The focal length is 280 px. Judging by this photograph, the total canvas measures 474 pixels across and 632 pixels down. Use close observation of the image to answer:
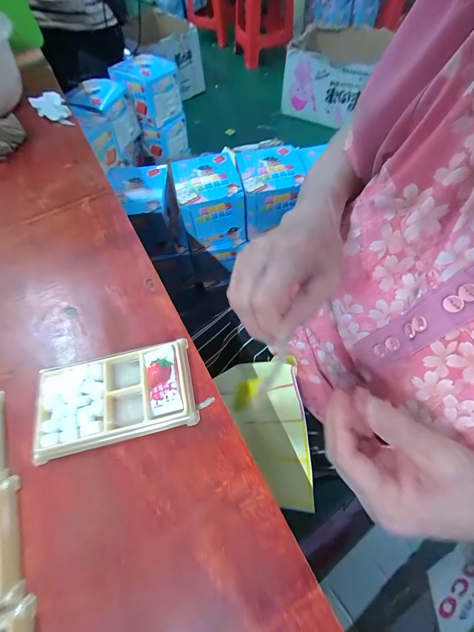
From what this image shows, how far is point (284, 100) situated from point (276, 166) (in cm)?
131.4

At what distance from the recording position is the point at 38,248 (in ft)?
1.12

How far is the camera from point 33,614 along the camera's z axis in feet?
0.63

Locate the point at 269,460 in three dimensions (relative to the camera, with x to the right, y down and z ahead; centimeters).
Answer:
(3.5, 15.8, 30.8)

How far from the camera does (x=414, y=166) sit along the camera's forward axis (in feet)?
0.73

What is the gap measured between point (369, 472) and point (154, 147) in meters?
1.14

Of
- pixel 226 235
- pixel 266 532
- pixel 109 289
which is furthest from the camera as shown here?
pixel 226 235

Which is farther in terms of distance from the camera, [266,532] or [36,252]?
[36,252]

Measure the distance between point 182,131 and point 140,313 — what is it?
1.01 meters

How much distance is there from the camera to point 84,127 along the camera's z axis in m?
0.77

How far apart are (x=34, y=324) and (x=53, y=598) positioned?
0.759 feet

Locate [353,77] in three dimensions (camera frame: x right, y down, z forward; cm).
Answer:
(58.1, -119.2, 140.8)

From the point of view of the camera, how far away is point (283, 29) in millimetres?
2011

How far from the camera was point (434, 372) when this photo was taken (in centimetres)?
22.9

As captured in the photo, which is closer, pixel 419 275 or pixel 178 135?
pixel 419 275

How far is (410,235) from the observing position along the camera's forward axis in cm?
22.1

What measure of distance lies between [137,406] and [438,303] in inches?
10.35

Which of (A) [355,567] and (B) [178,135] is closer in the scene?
(A) [355,567]

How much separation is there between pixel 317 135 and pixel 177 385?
1.77 metres

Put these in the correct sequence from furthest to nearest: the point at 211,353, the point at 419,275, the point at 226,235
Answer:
the point at 226,235, the point at 211,353, the point at 419,275

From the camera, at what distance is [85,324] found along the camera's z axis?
29.8 centimetres

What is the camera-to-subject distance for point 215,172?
0.64 metres

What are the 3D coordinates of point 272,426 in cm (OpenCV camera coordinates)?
(4.1, 12.7, 32.5)
